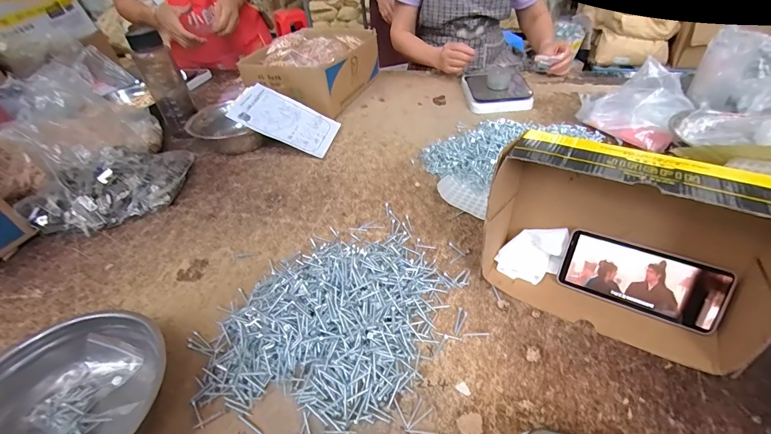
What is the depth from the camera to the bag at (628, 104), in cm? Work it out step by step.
Edge pixels: (580, 95), (667, 147)
True size parallel to the image plane: about 20.4 cm
Apparent size = sqrt((667 - 580)^2 + (147 - 95)^2) = 101 px
Focal length: about 360 px
Depth = focal length * true size / apparent size = 360 * 20.4 / 101 = 72.7 cm
